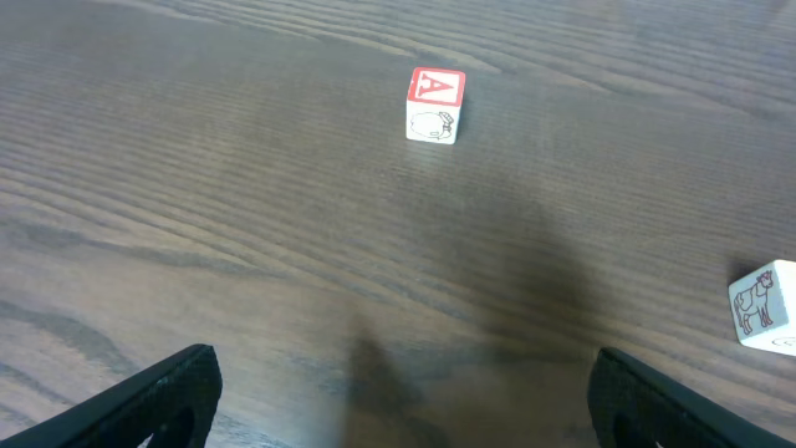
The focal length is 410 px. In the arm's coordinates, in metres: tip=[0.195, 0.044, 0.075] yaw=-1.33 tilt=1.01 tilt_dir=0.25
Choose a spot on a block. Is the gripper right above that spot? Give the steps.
Block: at (435, 97)
Going straight down, the gripper lands at: (399, 414)
Error right in the image ≈ 0.020 m
Error up in the image ≈ 0.157 m
Image right, in the arm's axes = (cos(yaw), sin(yaw)) = (cos(-1.33), sin(-1.33)) = (0.238, -0.971)
Image up, in the arm's axes = (-sin(yaw), cos(yaw)) = (0.971, 0.238)
Move = error right × image right + error up × image up = 0.020 × (0.238, -0.971) + 0.157 × (0.971, 0.238) = (0.157, 0.018) m
Target = tip + move = (0.195, 0.044) + (0.157, 0.018) = (0.352, 0.062) m
Distance to move = √(0.157² + 0.018²) = 0.158 m
Lined up (within 0.02 m)? 0.158 ≥ 0.02, so no
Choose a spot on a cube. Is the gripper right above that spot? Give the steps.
Cube: at (764, 291)
Going straight down, the gripper lands at: (399, 414)
Error right in the image ≈ 0.157 m
Error up in the image ≈ 0.046 m
Image right, in the arm's axes = (cos(yaw), sin(yaw)) = (cos(-1.33), sin(-1.33)) = (0.238, -0.971)
Image up, in the arm's axes = (-sin(yaw), cos(yaw)) = (0.971, 0.238)
Move = error right × image right + error up × image up = 0.157 × (0.238, -0.971) + 0.046 × (0.971, 0.238) = (0.082, -0.141) m
Target = tip + move = (0.195, 0.044) + (0.082, -0.141) = (0.277, -0.097) m
Distance to move = √(0.082² + (-0.141)²) = 0.163 m
Lined up (within 0.02 m)? 0.163 ≥ 0.02, so no
